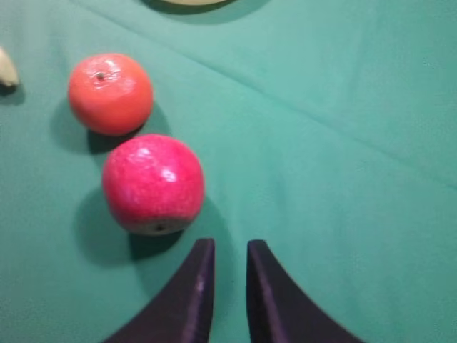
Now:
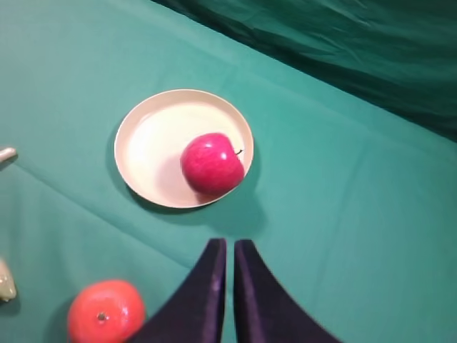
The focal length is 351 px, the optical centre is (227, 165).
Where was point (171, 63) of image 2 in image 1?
out of view
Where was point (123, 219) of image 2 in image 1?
[130, 20]
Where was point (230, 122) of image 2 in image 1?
out of view
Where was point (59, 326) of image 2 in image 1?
[65, 115]
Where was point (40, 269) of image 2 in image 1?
[44, 65]
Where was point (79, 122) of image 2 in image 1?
out of view
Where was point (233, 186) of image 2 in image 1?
out of view
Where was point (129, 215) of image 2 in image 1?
[136, 15]
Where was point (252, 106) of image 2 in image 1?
out of view
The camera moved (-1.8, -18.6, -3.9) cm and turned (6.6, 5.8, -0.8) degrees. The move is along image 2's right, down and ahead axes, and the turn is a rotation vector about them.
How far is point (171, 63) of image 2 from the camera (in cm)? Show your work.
Same point in image 1: out of view, so can't triangulate
Depth by eye ≈ 56.1 cm
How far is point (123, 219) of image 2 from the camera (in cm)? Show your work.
Same point in image 1: (130, 20)
Lens distortion: small
Corrected for the turn = (130, 20) rotated by (-6.6, -5.8, 0.8) degrees = (97, 60)
Disparity in y = 60 - 219 = -159 px
Pixels from centre = 60 - 165 = -105 px
Depth = (focal length · move down - pixels from centre · move ahead) / disparity = (351 · (-18.6) - (-105) · (-3.9)) / (-159) = (-6528.6 - 409.5) / (-159) = -6938.1 / (-159) = 43.6 cm
